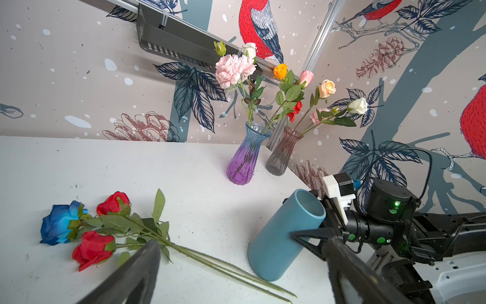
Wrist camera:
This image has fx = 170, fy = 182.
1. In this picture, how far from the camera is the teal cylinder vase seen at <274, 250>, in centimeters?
37.4 centimeters
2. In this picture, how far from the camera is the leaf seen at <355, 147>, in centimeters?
76.1 centimeters
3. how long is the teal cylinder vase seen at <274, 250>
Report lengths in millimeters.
225 millimeters
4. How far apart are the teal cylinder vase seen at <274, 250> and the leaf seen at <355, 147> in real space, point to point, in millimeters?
620 millimeters
